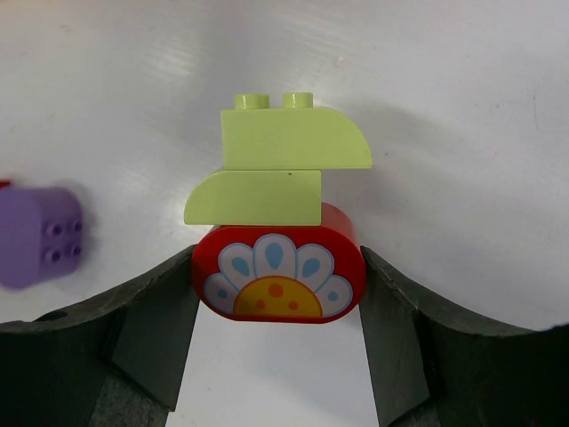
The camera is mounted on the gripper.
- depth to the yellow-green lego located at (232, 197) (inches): 5
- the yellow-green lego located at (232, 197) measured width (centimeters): 2
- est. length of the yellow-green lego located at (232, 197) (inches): 2
